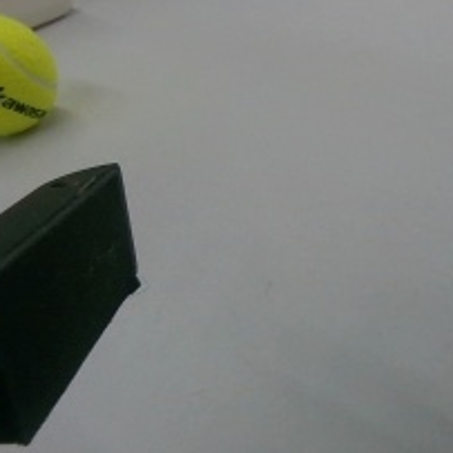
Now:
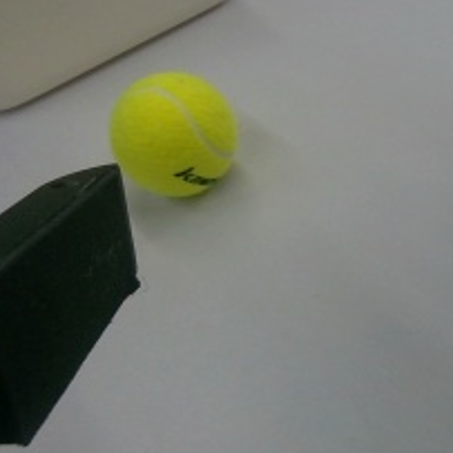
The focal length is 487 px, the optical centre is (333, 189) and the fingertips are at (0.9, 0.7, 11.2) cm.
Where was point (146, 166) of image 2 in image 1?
out of view
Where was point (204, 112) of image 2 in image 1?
[8, 35]
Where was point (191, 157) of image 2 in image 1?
out of view
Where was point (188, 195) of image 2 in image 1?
[6, 133]
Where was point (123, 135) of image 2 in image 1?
out of view
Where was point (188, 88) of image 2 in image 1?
out of view
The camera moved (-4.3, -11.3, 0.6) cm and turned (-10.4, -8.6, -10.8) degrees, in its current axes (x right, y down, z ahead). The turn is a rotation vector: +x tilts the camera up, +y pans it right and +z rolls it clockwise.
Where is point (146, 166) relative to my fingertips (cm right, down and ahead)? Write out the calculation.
Same point in image 1: out of view, so can't triangulate
Depth ≈ 23.9 cm
Right of the camera = (x - centre x) · depth / focal length = (146 - 333) · 23.9 / 487 = -9.2 cm
Down from the camera = (y - centre y) · depth / focal length = (166 - 189) · 23.9 / 487 = -1.1 cm
Offset = (right, down, depth) - fingertips = (-9.2, -1.1, 23.9) - (0.9, 0.7, 11.2) = (-10.1, -1.8, 12.7) cm
Between the fingers? no
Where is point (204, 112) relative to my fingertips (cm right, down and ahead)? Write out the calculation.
Same point in image 1: (8, 35)
Lens distortion: small
With the camera's turn undone = (8, 35) rotated by (10.4, 8.6, 10.8) degrees = (124, -105)
Shift in y = -105 - 112 = -217 px
Pixels from centre = -105 - 189 = -294 px
Depth = (focal length · move down - pixels from centre · move ahead) / shift = (487 · (-11.3) - (-294) · 0.6) / (-217) = (-5503.1 - (-176.4)) / (-217) = -5326.7 / (-217) = 24.5 cm
Right of the camera = (x - centre x) · depth / focal length = (204 - 333) · 24.5 / 487 = -6.5 cm
Down from the camera = (y - centre y) · depth / focal length = (112 - 189) · 24.5 / 487 = -3.9 cm
Offset = (right, down, depth) - fingertips = (-6.5, -3.9, 24.5) - (0.9, 0.7, 11.2) = (-7.4, -4.6, 13.3) cm
Between the fingers? no
